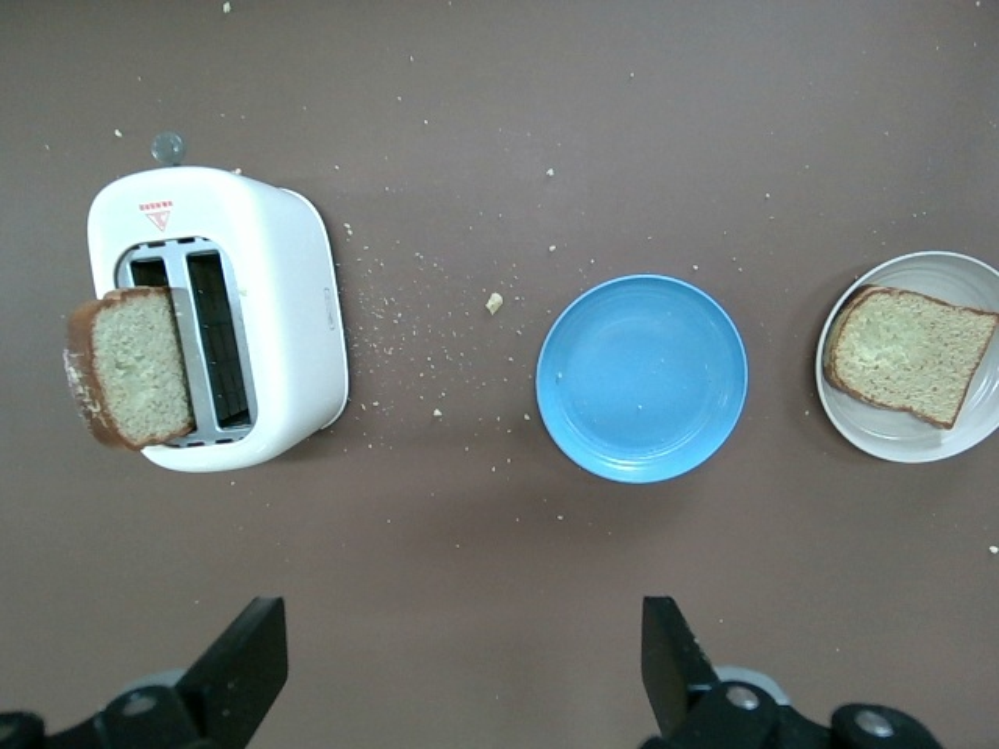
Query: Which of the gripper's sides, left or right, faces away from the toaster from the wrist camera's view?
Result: right
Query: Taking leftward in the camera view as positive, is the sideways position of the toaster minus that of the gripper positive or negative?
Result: positive
